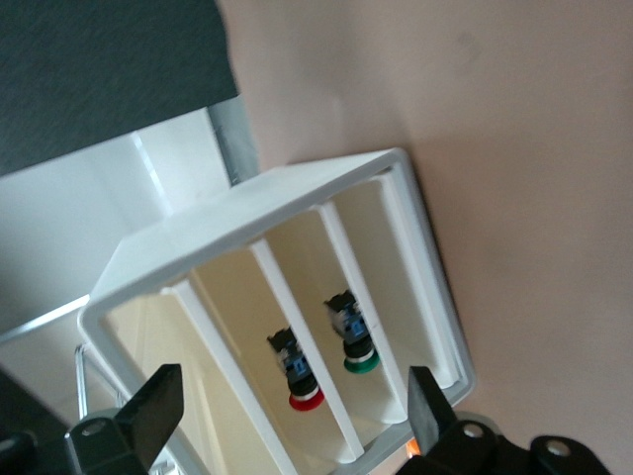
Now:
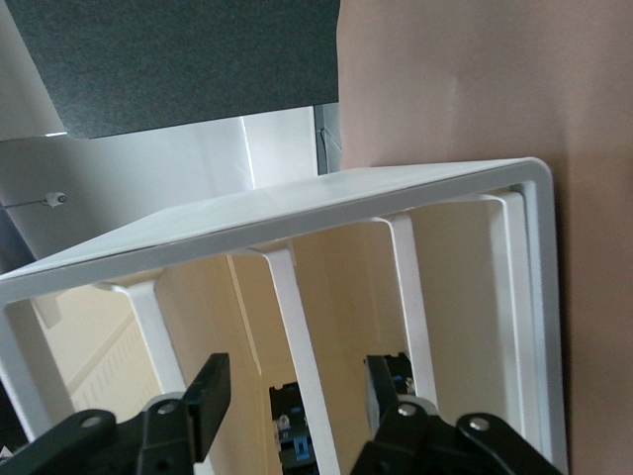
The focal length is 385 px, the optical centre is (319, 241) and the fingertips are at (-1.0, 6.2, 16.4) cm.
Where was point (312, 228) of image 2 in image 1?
[274, 222]
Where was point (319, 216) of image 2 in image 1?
[278, 214]
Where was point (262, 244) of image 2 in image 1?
[247, 240]
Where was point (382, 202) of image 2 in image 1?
[314, 195]
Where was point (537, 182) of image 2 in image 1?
[401, 162]
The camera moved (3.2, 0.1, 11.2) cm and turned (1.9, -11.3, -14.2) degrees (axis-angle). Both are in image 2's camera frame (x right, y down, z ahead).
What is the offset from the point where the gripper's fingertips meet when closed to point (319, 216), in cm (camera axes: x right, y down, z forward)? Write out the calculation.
Same point in image 1: (278, 214)
Lens distortion: small
Corrected for the turn = (278, 214) rotated by (-1.9, 11.3, 14.2) degrees = (360, 227)
Disparity in x = 360 − 319 = 41 px
Pixels from centre = 360 − 319 = 41 px
Depth = (focal length × move right − pixels from centre × move ahead) / disparity = (385 × 3.2 − 41 × 11.2) / 41 = (1232 − 459.2) / 41 = 772.8 / 41 = 18.8 cm
Right of the camera = (x − centre x) × depth / focal length = (319 − 319) × 18.8 / 385 = 0.0 cm
Down from the camera = (y − centre y) × depth / focal length = (216 − 241) × 18.8 / 385 = -1.2 cm
From the fingertips = (right, down, depth) − fingertips = (0.0, -1.2, 18.8) − (-1.0, 6.2, 16.4) = (1.0, -7.4, 2.4) cm
Between the fingers? no
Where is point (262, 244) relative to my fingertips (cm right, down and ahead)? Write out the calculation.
Same point in image 1: (247, 240)
Lens distortion: small
Corrected for the turn = (247, 240) rotated by (-1.9, 11.3, 14.2) degrees = (324, 245)
Disparity in x = 324 − 262 = 62 px
Pixels from centre = 324 − 319 = 5 px
Depth = (focal length × move right − pixels from centre × move ahead) / disparity = (385 × 3.2 − 5 × 11.2) / 62 = (1232 − 56) / 62 = 1176 / 62 = 19.0 cm
Right of the camera = (x − centre x) × depth / focal length = (262 − 319) × 19.0 / 385 = -2.8 cm
Down from the camera = (y − centre y) × depth / focal length = (244 − 241) × 19.0 / 385 = 0.1 cm
From the fingertips = (right, down, depth) − fingertips = (-2.8, 0.1, 19.0) − (-1.0, 6.2, 16.4) = (-1.8, -6.1, 2.6) cm
Between the fingers? no
